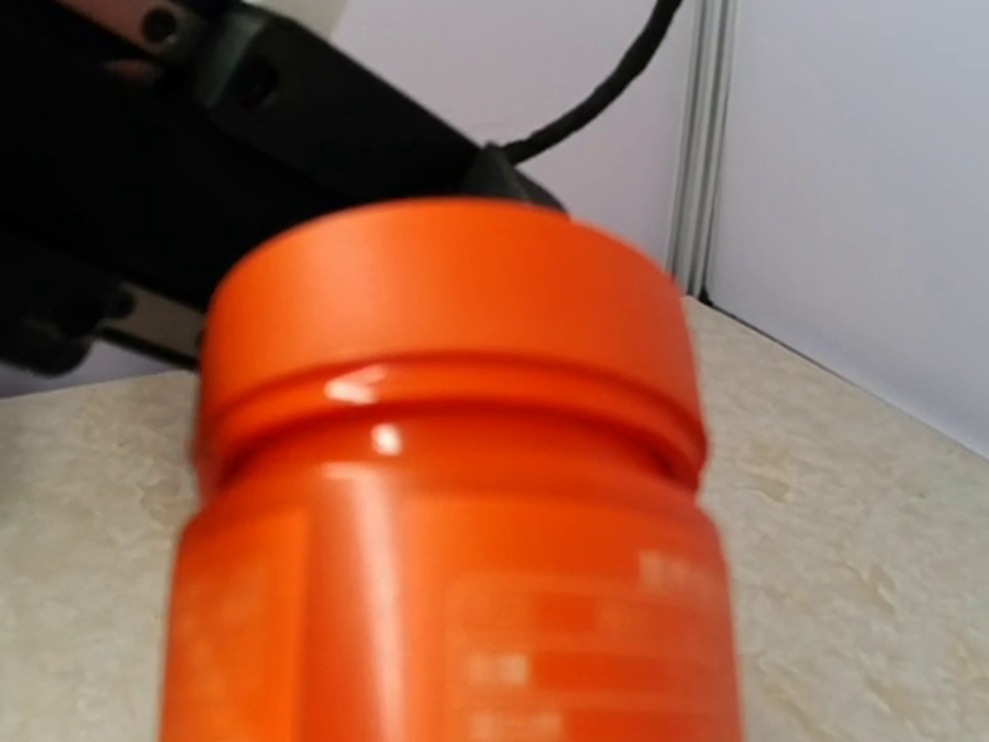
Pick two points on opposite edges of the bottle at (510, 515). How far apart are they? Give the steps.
True size ≈ 4.1 cm
Endpoints: (197, 515), (703, 515)
Size in pixels = 703 - 197 = 506 px
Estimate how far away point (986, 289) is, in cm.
67.2
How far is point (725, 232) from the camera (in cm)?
95.8
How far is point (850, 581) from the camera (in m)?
0.517
